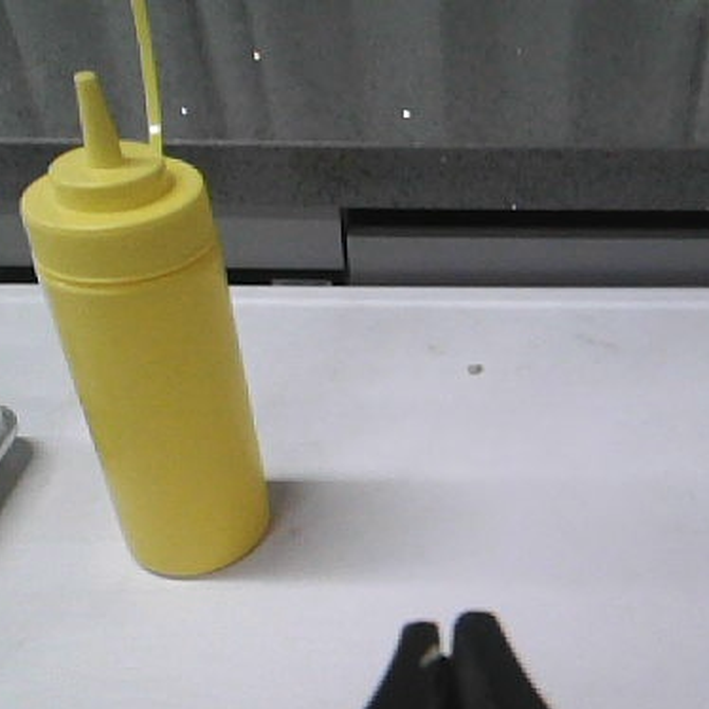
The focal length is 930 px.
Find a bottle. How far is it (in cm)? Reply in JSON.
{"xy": [120, 226], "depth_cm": 29.4}
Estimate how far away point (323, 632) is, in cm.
37.4
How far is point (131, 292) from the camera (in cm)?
30.5
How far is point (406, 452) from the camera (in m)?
0.462
